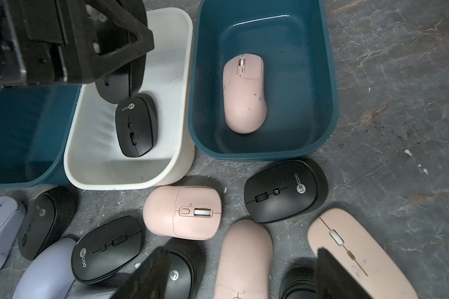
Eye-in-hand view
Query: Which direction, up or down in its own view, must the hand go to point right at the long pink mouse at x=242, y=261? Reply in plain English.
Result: Move down in the image.
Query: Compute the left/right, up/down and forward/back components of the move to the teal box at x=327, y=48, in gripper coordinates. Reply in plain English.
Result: Go 9.1 centimeters right, 6.7 centimeters up and 18.7 centimeters forward.
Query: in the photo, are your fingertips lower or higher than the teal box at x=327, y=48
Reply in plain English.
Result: In the photo, the fingertips appear lower than the teal box at x=327, y=48.
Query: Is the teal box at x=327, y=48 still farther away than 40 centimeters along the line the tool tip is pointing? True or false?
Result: False.
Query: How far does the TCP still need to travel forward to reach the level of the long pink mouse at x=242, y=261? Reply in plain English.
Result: 7.9 centimeters along the approach axis.
